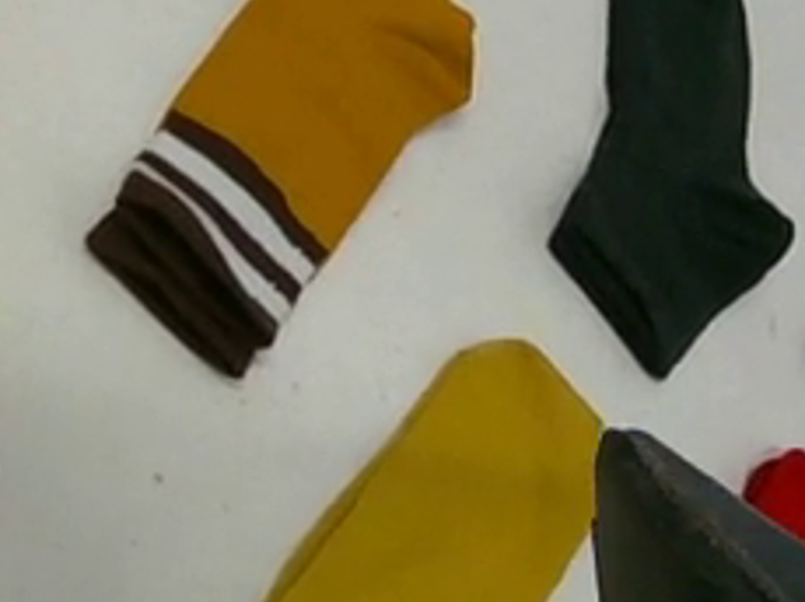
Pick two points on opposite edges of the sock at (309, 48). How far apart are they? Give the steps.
Actual size ≈ 9.0 cm
Opposite edges: (239, 15), (441, 111)
Apparent size = √((441 - 239)² + (111 - 15)²) = 224 px
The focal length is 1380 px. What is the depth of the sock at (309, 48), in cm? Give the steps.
Distance from the camera = focal length × actual size / apparent size = 1380 × 9.0 / 224 = 55.4 cm
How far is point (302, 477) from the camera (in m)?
0.464
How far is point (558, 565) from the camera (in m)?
0.507
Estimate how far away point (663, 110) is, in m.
0.630
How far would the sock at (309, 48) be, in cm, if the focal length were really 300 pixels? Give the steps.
Distance from the camera = focal length × actual size / apparent size = 300 × 9.0 / 224 = 12.1 cm
